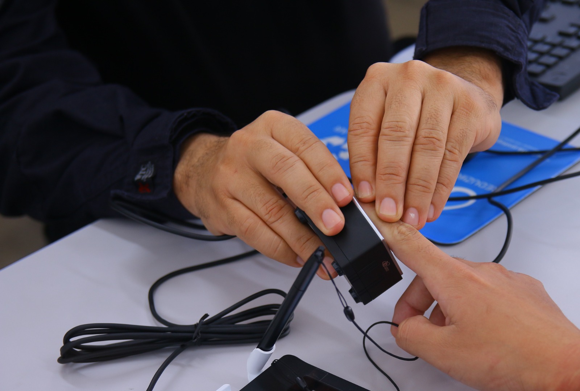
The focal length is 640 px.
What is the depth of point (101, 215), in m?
0.716
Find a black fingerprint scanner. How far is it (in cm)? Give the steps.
Location: (360, 254)
Edge pixels: (298, 209), (383, 291)
Apparent size = sqrt((383 - 298)**2 + (291 - 209)**2) = 118 px
Actual size ~ 9.6 cm
Depth = focal length * actual size / apparent size = 640 * 9.6 / 118 = 52.1 cm
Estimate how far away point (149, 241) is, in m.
0.681
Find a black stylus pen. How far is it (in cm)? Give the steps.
Location: (284, 314)
Edge pixels: (248, 379), (322, 246)
Apparent size = sqrt((322 - 248)**2 + (379 - 246)**2) = 152 px
Actual size ~ 11.4 cm
Depth = focal length * actual size / apparent size = 640 * 11.4 / 152 = 48.0 cm
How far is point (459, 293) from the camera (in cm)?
48.6
